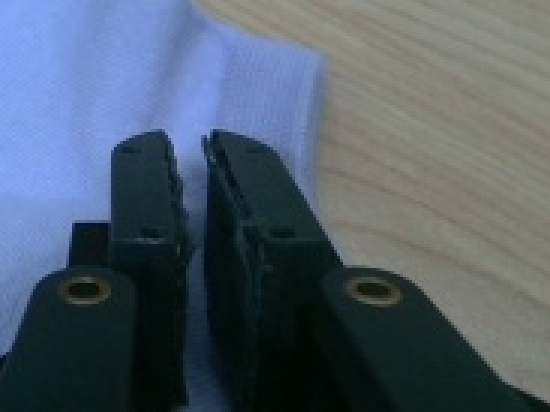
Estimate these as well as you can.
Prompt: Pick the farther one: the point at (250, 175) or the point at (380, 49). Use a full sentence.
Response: Seen from the camera, of the point at (250, 175) and the point at (380, 49) the further one is the point at (380, 49).

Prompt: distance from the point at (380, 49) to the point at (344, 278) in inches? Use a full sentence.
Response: Between the point at (380, 49) and the point at (344, 278), the distance is 3.1 in.

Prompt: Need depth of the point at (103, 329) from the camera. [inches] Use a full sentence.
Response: Seen from the camera, the point at (103, 329) lies at a depth of 2.4 in.

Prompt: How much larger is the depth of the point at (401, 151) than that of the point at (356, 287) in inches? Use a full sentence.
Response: The additional distance from the camera to the point at (401, 151), beyond the point at (356, 287), is 2.3 in.

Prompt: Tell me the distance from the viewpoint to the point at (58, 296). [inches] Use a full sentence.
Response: The z-distance from the camera to the point at (58, 296) is 2.6 in.

